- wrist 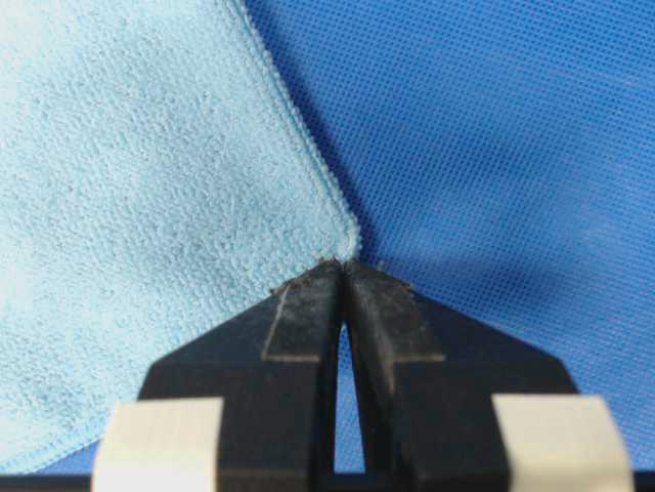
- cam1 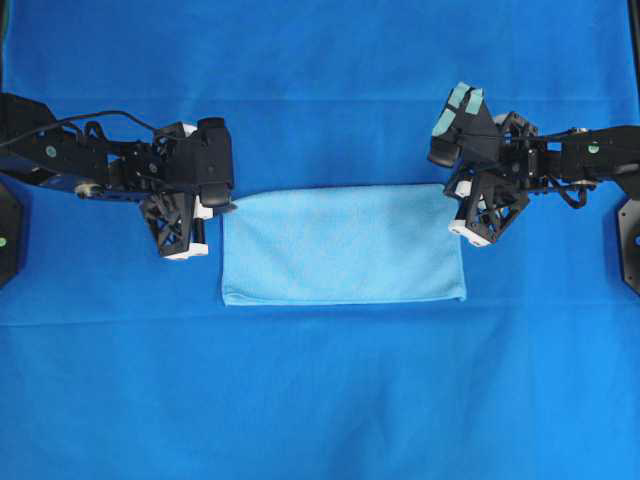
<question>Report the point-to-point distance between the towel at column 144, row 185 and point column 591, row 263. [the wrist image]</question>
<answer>It comes to 109 millimeters.</answer>
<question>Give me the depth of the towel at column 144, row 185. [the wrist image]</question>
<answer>Roughly 157 millimeters from the viewpoint.</answer>
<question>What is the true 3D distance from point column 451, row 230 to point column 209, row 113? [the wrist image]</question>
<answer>64 millimeters or so.</answer>
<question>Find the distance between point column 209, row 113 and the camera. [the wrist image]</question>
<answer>156 millimeters, roughly.</answer>
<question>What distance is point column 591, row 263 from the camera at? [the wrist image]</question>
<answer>I'd say 162 millimeters.</answer>
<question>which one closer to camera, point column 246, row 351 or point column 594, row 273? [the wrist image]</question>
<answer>Point column 246, row 351 is the nearer one.</answer>
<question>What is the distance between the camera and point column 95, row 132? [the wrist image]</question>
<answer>Estimated at 157 millimeters.</answer>
